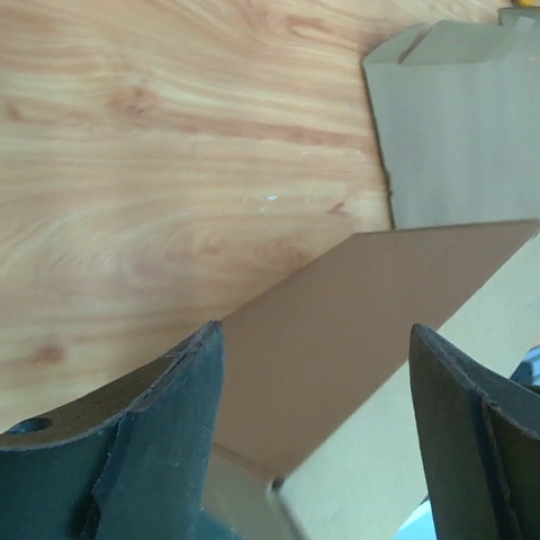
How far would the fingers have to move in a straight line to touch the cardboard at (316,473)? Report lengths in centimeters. about 7.0 cm
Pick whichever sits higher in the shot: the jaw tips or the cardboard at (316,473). the jaw tips
